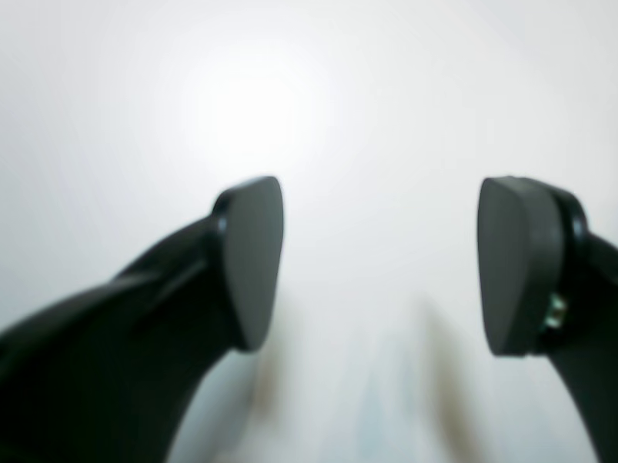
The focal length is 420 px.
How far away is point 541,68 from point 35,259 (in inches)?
9.32

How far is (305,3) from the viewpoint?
193 mm

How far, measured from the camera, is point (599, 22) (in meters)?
0.205

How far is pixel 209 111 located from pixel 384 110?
0.245 feet

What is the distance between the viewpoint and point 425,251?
0.179m

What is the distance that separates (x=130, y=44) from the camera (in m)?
0.184

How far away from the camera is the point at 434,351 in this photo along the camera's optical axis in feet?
0.566

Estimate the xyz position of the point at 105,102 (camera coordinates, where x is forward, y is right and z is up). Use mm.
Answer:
(180, -78, 50)

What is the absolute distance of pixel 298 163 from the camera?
181mm

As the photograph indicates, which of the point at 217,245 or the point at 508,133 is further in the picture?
the point at 508,133

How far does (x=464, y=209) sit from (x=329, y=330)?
8.1 cm

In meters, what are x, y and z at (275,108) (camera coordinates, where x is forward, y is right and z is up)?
(0.184, -0.013, 0.052)

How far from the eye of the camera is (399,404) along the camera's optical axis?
0.551 ft

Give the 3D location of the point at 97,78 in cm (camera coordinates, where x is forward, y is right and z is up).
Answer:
(18.1, -8.1, 6.0)

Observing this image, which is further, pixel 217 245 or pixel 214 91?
pixel 214 91

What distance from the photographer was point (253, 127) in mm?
182

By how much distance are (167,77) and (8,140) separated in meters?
0.061

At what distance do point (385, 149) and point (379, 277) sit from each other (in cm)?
5.7

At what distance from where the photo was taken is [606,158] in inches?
7.64

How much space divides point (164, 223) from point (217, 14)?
93 millimetres

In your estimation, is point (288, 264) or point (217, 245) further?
point (288, 264)
